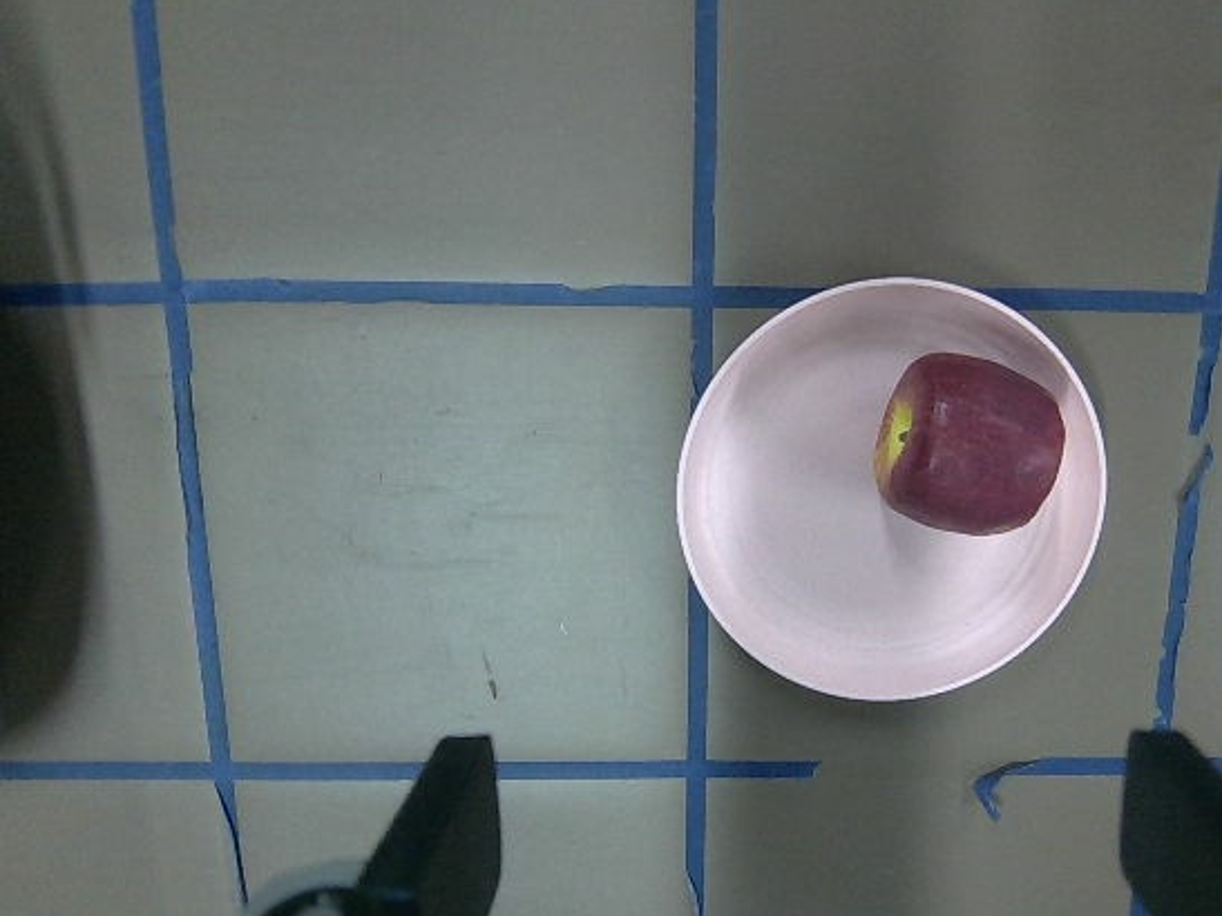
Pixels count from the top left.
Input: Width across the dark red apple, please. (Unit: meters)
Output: roughly 0.080 m
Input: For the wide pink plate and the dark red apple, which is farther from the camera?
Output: the wide pink plate
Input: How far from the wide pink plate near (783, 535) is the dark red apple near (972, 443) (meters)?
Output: roughly 0.117 m
